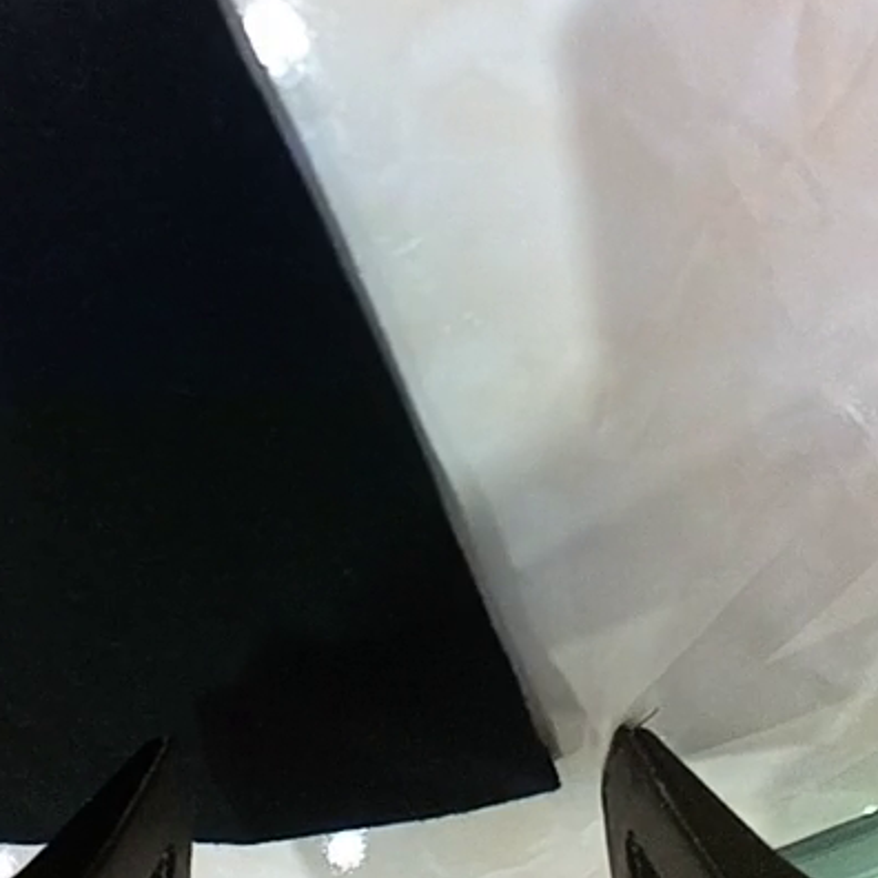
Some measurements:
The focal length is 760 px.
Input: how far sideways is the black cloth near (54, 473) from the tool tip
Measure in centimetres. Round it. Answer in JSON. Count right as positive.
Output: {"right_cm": -4}
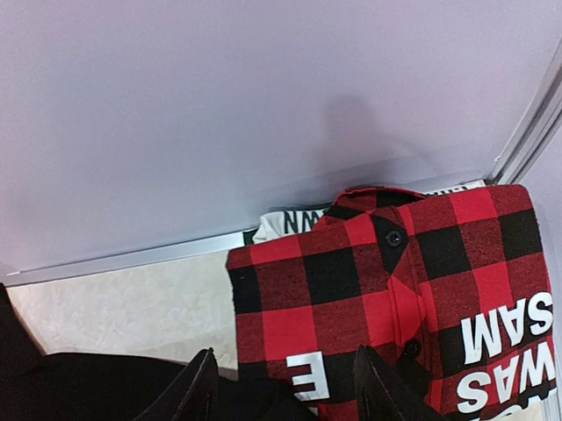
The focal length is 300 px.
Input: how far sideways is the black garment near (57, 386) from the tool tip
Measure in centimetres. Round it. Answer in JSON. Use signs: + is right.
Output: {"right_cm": -30}
